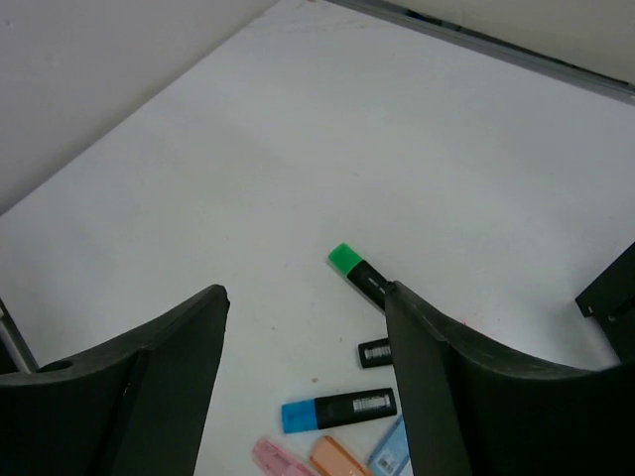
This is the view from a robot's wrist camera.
For the fingertips to be even with the green-capped highlighter @ (355,269), the arm must advance sixteen centimetres.
To center on the green-capped highlighter @ (355,269), the arm must translate right.
